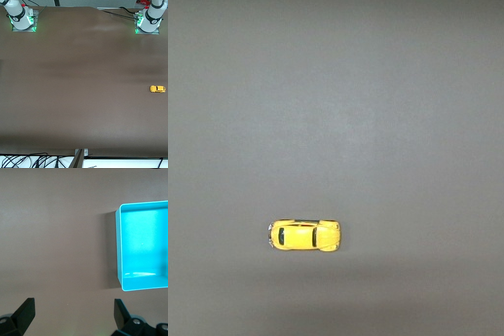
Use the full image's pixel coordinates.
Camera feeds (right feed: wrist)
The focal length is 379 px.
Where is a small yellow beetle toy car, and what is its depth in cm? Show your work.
Position in the image: (303, 234)
Endpoints: (269, 234), (340, 236)
Size in pixels = √((340 − 269)² + (236 − 234)²) = 71 px
Physical size ≈ 10.8 cm
Depth = focal length × physical size / size in pixels = 379 × 10.8 / 71 = 57.7 cm
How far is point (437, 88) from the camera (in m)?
0.589
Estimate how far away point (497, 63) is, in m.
0.589
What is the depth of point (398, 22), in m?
0.578
